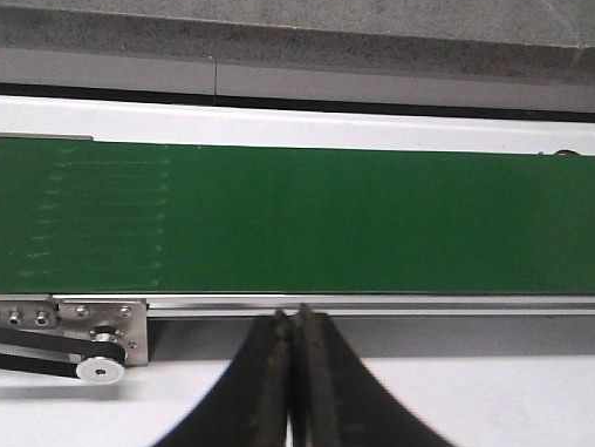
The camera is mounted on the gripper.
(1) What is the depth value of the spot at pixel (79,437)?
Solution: Around 34.6 cm
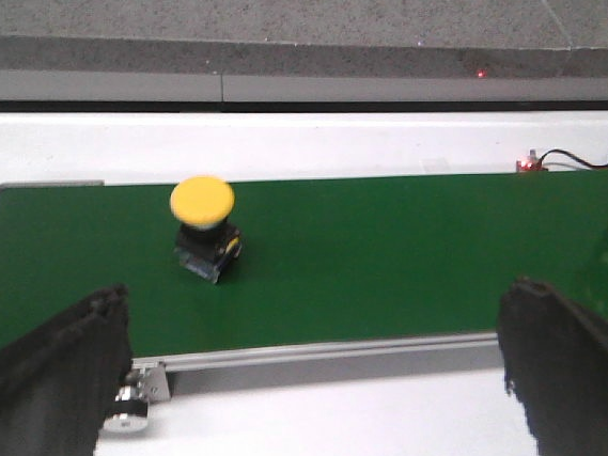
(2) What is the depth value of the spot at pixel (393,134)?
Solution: Around 57.6 cm
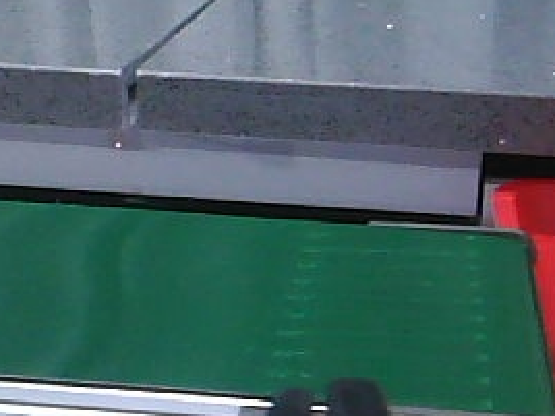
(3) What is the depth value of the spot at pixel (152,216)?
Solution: Around 49.2 cm
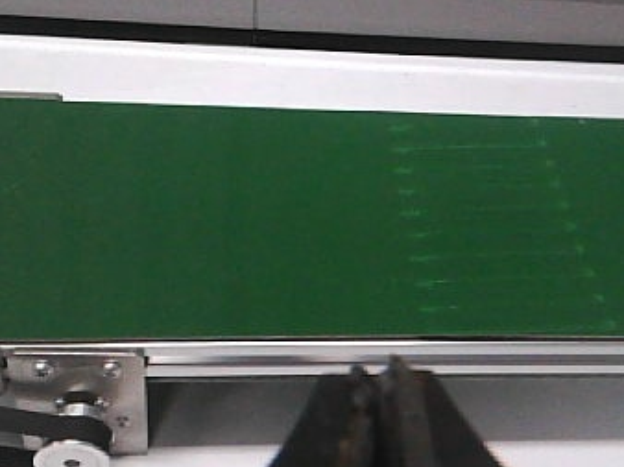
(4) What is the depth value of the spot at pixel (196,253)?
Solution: Around 38.2 cm
